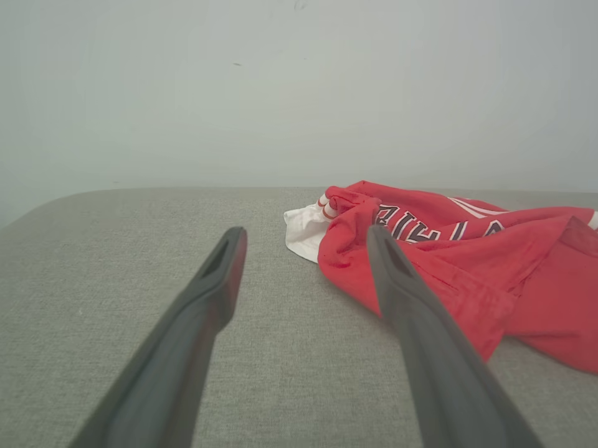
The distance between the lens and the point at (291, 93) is 21.4 inches.
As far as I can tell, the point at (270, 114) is 22.1 inches from the camera.
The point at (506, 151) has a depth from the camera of 23.8 inches.
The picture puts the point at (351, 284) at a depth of 9.5 inches.
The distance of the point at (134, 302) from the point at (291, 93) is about 17.1 inches.
